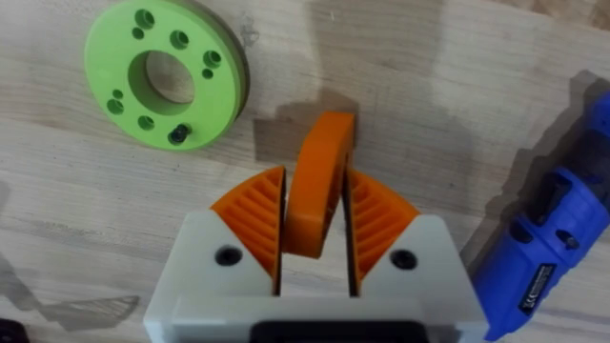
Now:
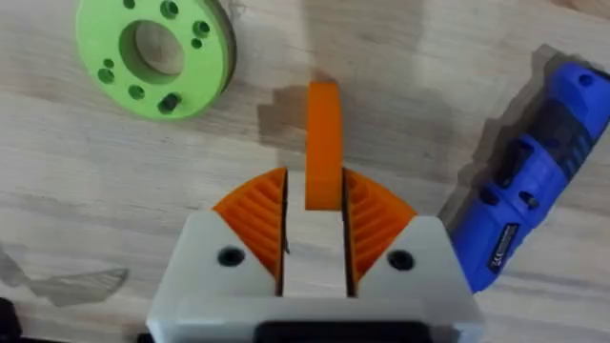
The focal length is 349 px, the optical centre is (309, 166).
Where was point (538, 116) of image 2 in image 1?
[578, 148]
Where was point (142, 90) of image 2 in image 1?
[152, 121]
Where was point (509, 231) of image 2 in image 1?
[544, 271]
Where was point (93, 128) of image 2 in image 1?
[104, 156]
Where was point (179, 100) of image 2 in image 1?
[189, 131]
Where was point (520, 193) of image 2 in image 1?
[557, 232]
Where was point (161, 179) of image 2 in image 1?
[172, 208]
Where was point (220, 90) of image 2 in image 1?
[232, 120]
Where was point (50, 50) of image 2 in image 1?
[62, 79]
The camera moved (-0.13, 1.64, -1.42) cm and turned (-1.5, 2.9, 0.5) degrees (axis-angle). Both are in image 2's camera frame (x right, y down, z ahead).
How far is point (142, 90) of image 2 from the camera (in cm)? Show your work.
In image 1: (152, 121)
Lens distortion: small
Corrected for the turn = (152, 121) rotated by (1.5, -2.9, -0.5) degrees = (129, 112)
Disparity in y = 112 - 90 = 22 px
Pixels from centre = 112 - 166 = -54 px
Depth = (focal length * move down - pixels from centre * move ahead) / disparity = (349 * 1.64 - (-54) * (-1.42)) / 22 = (572.36 - 76.68) / 22 = 495.68 / 22 = 22.5 cm
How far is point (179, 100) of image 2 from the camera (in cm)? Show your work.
In image 1: (189, 131)
Lens distortion: small
Corrected for the turn = (189, 131) rotated by (1.5, -2.9, -0.5) degrees = (168, 122)
Disparity in y = 122 - 100 = 22 px
Pixels from centre = 122 - 166 = -44 px
Depth = (focal length * move down - pixels from centre * move ahead) / disparity = (349 * 1.64 - (-44) * (-1.42)) / 22 = (572.36 - 62.48) / 22 = 509.88 / 22 = 23.2 cm
